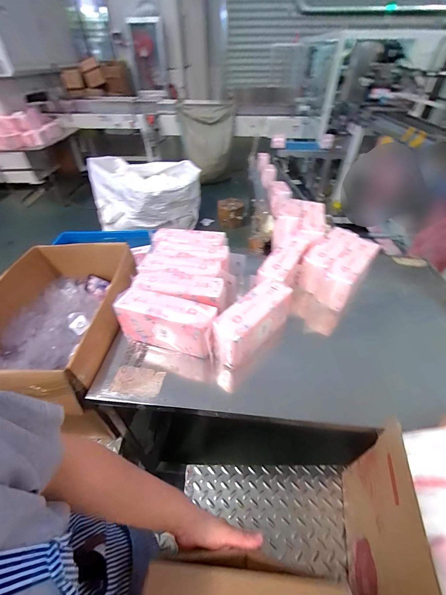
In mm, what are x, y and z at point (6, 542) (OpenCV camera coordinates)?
(-168, 189, 200)

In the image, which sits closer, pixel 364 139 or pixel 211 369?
pixel 211 369

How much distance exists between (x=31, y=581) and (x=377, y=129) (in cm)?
278.2

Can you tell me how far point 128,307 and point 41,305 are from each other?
475 mm

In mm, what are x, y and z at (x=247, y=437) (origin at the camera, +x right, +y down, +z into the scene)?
(106, 617, 1137)

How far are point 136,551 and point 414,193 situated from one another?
2.09 metres

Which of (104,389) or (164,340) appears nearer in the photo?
(104,389)

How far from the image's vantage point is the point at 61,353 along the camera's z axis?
84.4 cm

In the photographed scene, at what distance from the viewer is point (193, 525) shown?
371mm

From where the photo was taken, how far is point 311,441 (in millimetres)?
1053

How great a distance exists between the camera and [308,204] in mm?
1046

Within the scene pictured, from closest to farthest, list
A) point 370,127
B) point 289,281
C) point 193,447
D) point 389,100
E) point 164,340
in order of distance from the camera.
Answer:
point 164,340 < point 289,281 < point 193,447 < point 389,100 < point 370,127

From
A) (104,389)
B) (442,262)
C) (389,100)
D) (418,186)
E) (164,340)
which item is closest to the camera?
(104,389)

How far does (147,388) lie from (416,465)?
58.8cm

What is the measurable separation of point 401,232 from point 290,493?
1.97 m

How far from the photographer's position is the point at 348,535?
67.4 centimetres

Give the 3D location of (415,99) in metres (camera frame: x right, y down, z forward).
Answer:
(1.313, -1.349, 1.765)

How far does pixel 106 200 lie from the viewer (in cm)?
238.5

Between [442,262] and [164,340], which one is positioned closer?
[164,340]

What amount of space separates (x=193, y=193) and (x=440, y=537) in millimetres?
2499

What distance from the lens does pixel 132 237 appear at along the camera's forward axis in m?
1.77

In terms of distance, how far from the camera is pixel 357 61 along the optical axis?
2015mm

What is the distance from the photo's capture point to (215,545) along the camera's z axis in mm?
359
